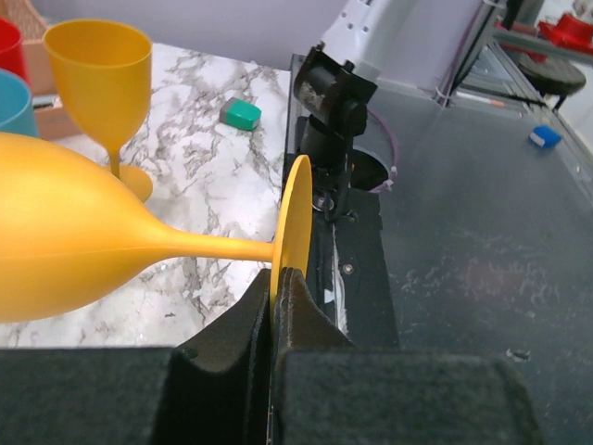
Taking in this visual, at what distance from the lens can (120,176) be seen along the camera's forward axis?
45.8cm

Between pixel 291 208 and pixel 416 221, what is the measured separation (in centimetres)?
40.8

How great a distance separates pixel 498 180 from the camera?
24.94 inches

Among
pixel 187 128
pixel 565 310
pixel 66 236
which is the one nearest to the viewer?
pixel 66 236

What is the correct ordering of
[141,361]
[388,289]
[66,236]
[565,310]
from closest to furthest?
[141,361] → [66,236] → [388,289] → [565,310]

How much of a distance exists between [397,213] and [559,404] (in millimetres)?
266

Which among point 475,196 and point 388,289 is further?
point 475,196

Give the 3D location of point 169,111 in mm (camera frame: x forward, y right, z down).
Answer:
(569, -181, -157)

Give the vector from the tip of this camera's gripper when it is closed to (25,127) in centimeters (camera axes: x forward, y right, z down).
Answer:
(11.4, -17.2, -8.3)

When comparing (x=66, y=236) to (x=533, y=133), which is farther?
(x=533, y=133)

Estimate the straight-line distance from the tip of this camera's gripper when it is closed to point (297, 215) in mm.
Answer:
27

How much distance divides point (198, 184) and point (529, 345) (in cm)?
41.3

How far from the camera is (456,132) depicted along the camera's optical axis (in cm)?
71.0

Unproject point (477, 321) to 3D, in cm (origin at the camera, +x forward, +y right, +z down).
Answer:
(43.4, 19.8, 10.8)

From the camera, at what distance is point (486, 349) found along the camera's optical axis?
0.41 m

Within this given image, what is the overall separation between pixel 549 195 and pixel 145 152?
613 millimetres

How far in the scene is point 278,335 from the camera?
0.278 ft

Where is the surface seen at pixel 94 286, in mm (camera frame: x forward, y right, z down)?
(152, -77, 25)

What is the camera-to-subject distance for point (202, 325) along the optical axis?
1.185ft

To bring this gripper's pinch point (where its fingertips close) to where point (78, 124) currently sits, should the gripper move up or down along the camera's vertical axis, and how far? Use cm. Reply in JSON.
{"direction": "up", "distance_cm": 10.9}

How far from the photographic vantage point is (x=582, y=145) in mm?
796

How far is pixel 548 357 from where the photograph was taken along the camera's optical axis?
42.2 cm

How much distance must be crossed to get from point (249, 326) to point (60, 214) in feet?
0.30

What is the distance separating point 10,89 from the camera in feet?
0.93

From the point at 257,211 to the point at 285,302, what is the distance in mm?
371

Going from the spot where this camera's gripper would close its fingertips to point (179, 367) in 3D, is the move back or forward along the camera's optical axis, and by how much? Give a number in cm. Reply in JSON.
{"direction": "back", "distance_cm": 11.4}

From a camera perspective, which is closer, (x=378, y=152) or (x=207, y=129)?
(x=207, y=129)
